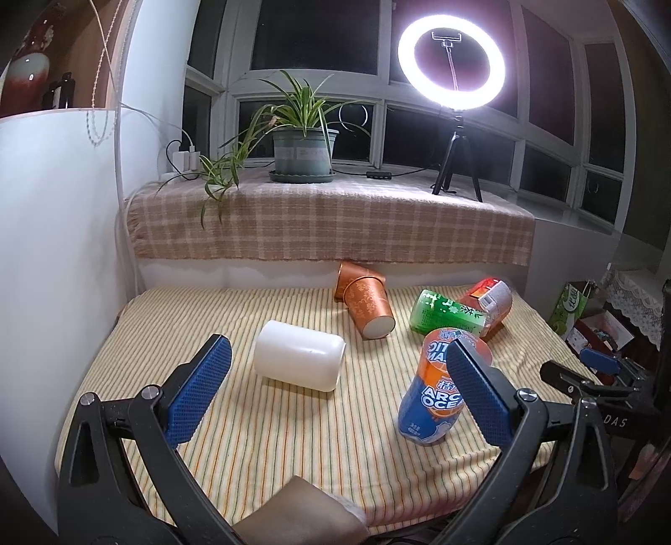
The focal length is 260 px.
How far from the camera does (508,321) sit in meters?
0.423

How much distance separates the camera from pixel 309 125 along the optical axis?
0.477 metres

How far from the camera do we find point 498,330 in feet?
1.308

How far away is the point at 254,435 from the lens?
8.82 inches

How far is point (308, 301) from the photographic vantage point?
1.558ft

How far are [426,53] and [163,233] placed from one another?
690 millimetres

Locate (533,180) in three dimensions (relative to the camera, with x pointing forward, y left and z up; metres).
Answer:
(1.265, -1.295, 0.555)

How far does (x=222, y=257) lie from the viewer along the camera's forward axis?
0.468 m

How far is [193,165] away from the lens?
0.588m

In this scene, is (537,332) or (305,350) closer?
(305,350)

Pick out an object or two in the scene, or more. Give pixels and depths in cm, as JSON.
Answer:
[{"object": "orange patterned cup", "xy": [369, 302], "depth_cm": 38.2}, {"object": "white cup", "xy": [300, 360], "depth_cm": 26.2}, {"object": "potted plant", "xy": [302, 151], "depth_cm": 49.0}, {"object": "striped cloth table", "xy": [293, 452], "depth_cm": 21.1}, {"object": "checked cloth ledge", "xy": [335, 226], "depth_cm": 46.4}, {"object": "tripod", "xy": [458, 131], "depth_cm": 48.7}]

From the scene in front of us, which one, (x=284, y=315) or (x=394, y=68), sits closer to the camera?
(x=284, y=315)

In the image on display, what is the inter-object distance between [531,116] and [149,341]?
6.531 ft

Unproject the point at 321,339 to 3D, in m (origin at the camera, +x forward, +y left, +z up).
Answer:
(0.286, 0.016, -0.085)

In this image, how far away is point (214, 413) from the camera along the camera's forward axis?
0.790 feet

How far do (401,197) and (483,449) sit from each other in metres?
0.424

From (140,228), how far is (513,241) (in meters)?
0.835

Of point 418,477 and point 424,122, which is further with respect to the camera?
point 424,122
